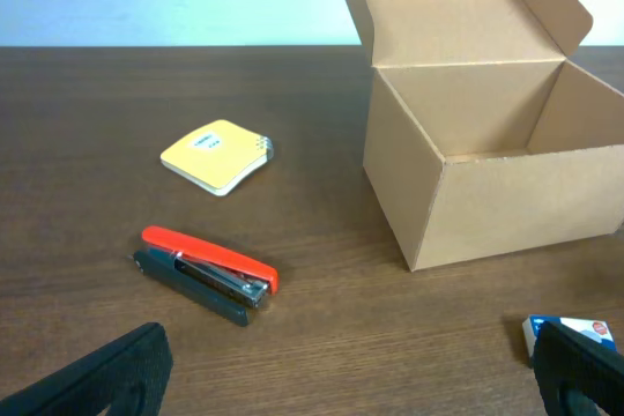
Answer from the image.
Q1. Is the gripper's horizontal pixel coordinate smaller or larger than the red stapler's, when x is measured from the right edge of the camera image?
A1. smaller

Q2. Should someone push the red stapler leftward, as the camera sees it, to bring it within the gripper's reach?
A2. no

